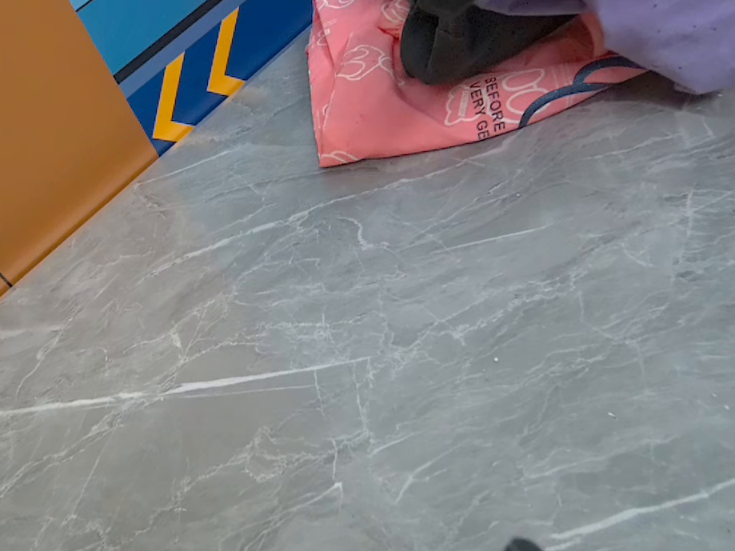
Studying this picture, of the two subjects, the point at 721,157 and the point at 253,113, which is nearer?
the point at 721,157

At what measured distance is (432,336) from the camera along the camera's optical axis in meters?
0.314

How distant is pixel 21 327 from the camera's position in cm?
40.4

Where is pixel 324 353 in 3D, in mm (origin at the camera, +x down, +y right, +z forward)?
(43, -28, 322)

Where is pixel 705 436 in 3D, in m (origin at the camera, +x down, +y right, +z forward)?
(0.061, 0.131, 0.258)

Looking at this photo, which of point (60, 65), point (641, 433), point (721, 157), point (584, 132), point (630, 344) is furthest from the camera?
point (60, 65)

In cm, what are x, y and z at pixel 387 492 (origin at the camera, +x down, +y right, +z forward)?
(9.5, 0.6, 26.5)

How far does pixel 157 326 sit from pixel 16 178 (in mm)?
231

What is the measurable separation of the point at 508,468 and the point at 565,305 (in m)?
0.090

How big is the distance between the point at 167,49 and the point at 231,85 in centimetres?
9.1

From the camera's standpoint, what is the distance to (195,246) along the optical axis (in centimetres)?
41.4

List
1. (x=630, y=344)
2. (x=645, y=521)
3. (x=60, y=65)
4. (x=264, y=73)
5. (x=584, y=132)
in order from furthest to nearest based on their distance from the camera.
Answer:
(x=264, y=73)
(x=60, y=65)
(x=584, y=132)
(x=630, y=344)
(x=645, y=521)

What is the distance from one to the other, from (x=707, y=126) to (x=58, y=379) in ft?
1.453

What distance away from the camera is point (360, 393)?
301 mm

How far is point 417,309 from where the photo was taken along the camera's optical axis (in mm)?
328

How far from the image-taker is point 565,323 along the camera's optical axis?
304 mm

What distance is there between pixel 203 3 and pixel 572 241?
1.412 ft

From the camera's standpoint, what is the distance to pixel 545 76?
0.393 metres

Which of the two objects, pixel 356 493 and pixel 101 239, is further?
pixel 101 239

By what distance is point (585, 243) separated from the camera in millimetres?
333

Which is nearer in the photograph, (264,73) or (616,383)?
(616,383)

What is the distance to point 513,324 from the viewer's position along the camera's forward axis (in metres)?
0.309

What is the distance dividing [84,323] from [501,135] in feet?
1.103
